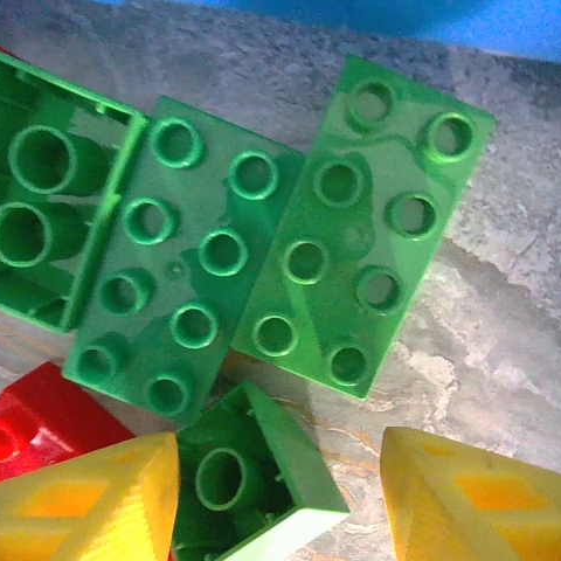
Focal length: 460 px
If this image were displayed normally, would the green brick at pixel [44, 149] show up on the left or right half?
Left
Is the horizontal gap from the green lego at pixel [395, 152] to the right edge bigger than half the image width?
No
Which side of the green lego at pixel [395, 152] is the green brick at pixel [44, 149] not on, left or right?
Right
